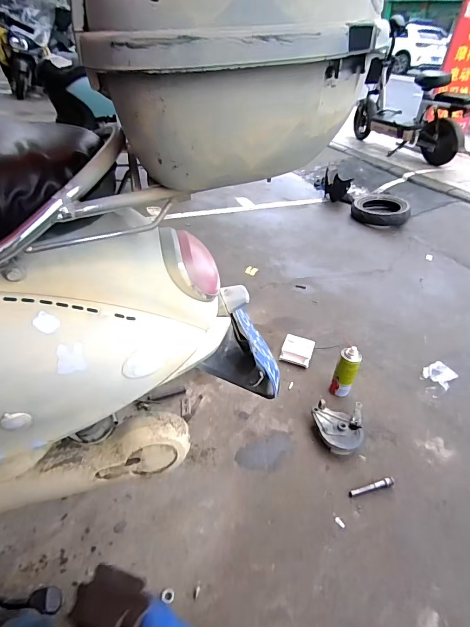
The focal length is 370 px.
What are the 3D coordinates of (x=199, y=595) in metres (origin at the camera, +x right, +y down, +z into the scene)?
(-0.071, 0.553, 0.731)

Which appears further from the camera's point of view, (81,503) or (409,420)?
(409,420)

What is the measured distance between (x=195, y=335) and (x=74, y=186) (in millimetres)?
273

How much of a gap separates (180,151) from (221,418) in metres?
0.879

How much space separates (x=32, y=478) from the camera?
1.866ft

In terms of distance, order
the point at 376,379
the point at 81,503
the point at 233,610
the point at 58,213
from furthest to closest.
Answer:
the point at 376,379 → the point at 81,503 → the point at 233,610 → the point at 58,213

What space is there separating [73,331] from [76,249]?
97 mm

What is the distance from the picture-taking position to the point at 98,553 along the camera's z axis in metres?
0.774

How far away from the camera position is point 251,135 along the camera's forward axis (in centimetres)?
33.8

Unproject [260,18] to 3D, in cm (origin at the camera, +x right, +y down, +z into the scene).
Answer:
(1.9, -21.9, 27.6)

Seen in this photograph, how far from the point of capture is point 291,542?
0.831 meters

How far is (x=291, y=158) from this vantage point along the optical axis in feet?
1.240

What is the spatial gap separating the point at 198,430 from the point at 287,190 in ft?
6.368

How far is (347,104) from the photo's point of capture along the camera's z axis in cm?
36.7

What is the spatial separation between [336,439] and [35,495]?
0.743 metres

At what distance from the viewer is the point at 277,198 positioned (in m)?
2.469

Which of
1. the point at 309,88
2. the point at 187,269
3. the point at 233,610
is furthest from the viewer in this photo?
the point at 233,610

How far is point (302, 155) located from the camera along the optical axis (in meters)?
0.382

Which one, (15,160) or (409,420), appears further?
(409,420)

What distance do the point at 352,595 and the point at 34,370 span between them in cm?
76.5

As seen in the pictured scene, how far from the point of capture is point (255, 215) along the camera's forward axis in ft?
7.671

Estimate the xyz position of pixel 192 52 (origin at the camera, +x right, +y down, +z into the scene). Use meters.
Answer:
(-0.031, -0.190, 0.271)

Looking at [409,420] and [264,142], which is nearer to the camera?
[264,142]
